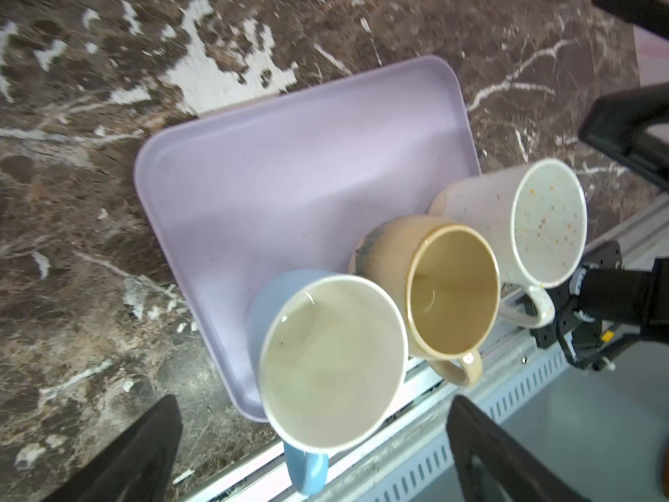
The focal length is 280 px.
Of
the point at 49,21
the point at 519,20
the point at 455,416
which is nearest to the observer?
the point at 455,416

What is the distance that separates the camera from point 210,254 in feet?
0.680

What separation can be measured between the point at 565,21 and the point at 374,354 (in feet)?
1.592

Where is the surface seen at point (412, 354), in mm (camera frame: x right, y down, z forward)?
(52, 67, 199)

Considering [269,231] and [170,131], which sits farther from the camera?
[269,231]

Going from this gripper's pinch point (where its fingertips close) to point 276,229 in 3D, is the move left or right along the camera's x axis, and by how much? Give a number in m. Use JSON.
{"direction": "left", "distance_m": 0.040}

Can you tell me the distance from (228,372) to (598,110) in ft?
0.795

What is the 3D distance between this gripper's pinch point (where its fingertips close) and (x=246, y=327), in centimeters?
14.1

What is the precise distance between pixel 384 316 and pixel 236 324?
0.398ft

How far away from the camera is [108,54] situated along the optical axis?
0.587 feet

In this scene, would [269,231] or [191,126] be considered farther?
[269,231]

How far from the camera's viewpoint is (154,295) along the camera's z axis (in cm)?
19.4

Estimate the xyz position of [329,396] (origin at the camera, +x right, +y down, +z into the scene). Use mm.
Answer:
(-4, 82, 169)

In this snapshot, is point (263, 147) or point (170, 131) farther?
point (263, 147)

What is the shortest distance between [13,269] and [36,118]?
0.300 feet

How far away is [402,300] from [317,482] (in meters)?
0.104

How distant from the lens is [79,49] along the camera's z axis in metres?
0.172

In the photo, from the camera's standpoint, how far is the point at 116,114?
0.182 meters

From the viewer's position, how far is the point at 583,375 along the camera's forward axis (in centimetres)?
41.9

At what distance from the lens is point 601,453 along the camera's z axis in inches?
17.36

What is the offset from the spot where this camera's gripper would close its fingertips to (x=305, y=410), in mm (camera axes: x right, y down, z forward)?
(-8, 32, 62)

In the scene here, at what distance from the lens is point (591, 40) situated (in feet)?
1.359

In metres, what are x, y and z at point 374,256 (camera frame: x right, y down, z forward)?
(0.027, 0.004, 0.201)

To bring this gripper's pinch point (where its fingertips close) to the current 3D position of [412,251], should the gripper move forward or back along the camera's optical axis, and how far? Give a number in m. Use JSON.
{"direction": "forward", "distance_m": 0.087}

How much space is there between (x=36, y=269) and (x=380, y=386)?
0.739ft

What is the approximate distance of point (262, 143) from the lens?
0.222 metres

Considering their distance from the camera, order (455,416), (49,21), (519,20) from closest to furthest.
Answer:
(455,416) < (49,21) < (519,20)
